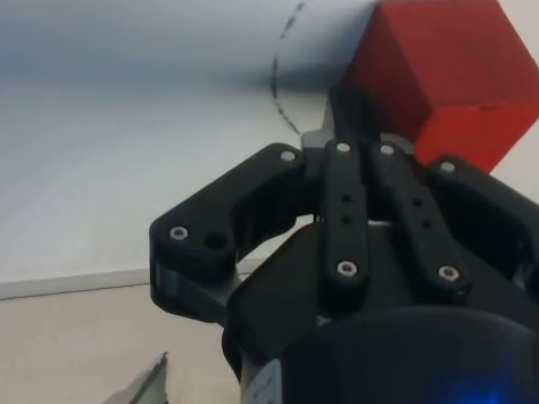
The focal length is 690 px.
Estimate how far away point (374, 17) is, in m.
0.25
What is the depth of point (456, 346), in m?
0.11
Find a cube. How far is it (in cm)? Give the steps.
Position in the image: (449, 62)
Endpoints: (376, 6), (521, 137)
Apparent span = sqrt((521 - 376)^2 + (137 - 6)^2) = 195 px
Actual span ≈ 7.0 cm
Depth = focal length * actual span / apparent span = 690 * 7.0 / 195 = 24.8 cm
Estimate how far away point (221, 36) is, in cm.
24.4
